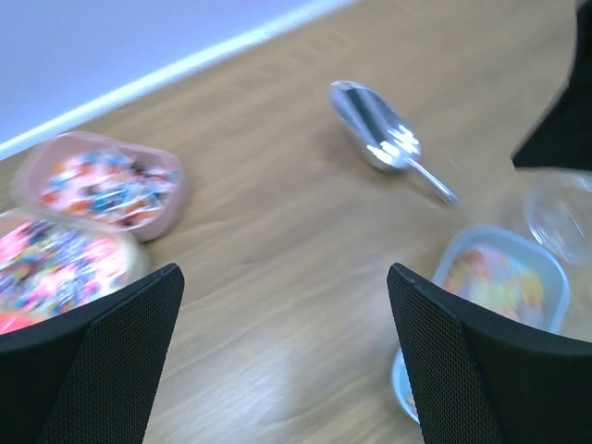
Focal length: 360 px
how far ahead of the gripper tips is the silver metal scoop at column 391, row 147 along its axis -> around 24.0 cm
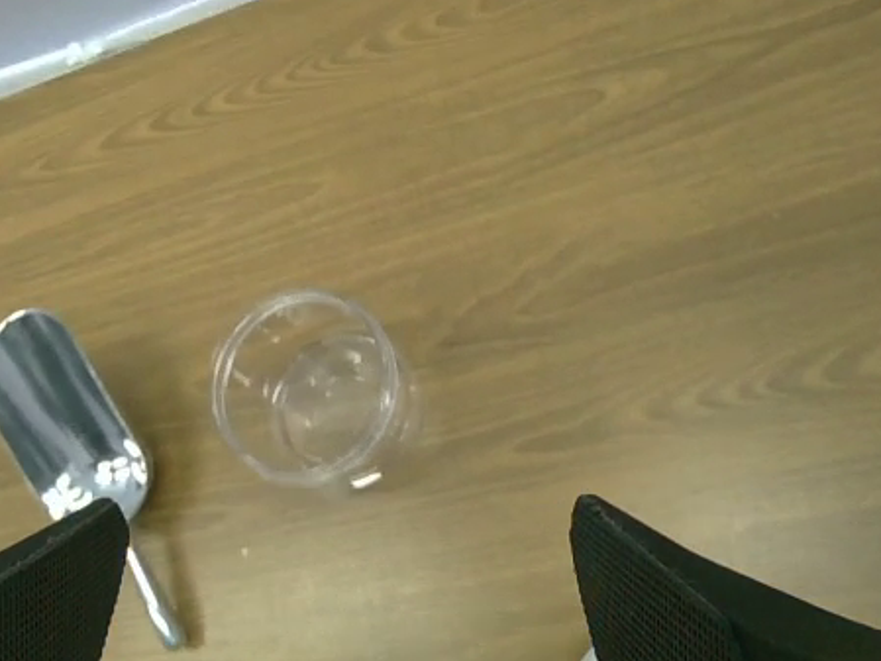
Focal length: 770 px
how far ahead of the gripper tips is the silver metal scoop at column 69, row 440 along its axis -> around 15.0 cm
